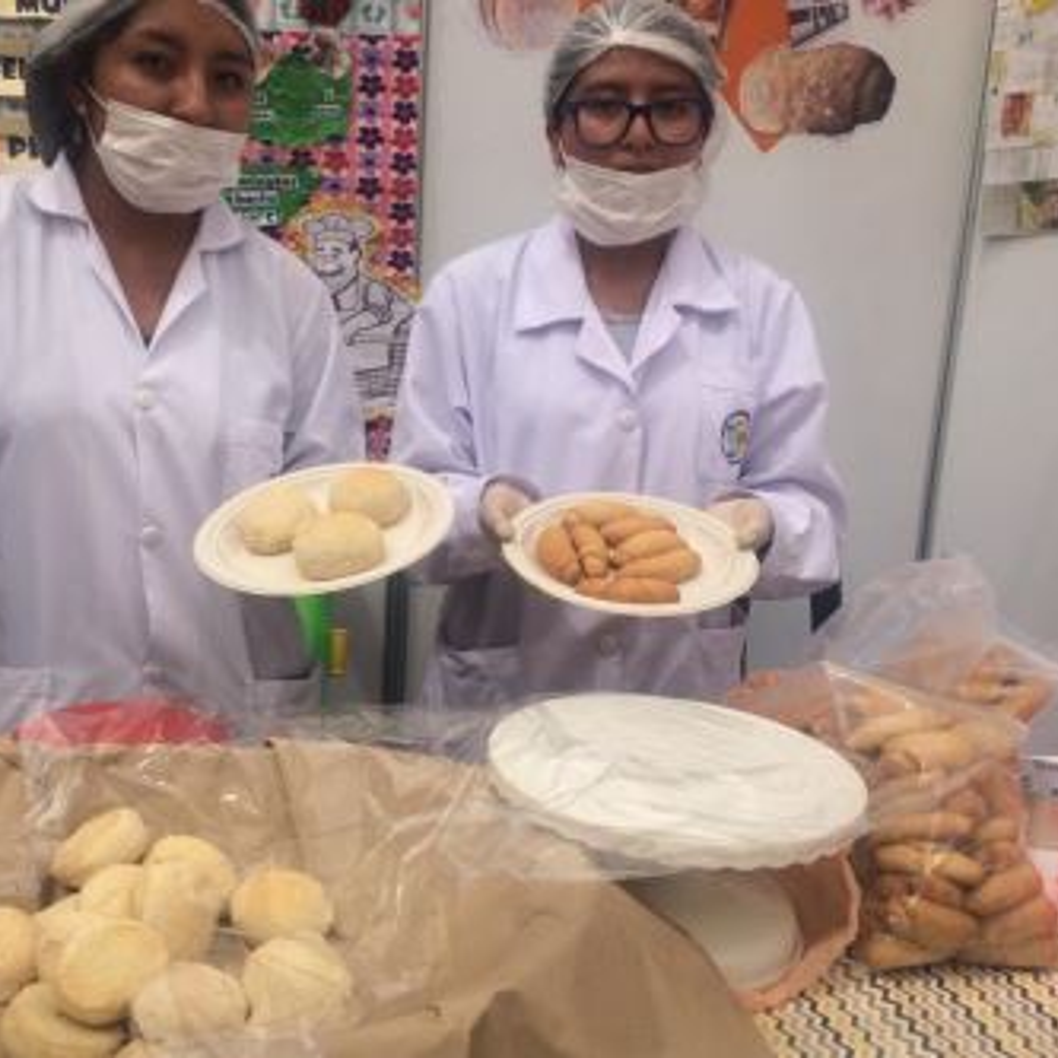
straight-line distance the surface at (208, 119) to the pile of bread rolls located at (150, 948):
35.2 inches
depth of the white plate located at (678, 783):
44.2 inches
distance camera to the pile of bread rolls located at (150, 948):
40.7 inches
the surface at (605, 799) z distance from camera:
43.0 inches
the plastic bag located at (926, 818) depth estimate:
44.2 inches
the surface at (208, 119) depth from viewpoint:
62.5 inches
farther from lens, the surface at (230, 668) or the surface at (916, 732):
the surface at (230, 668)
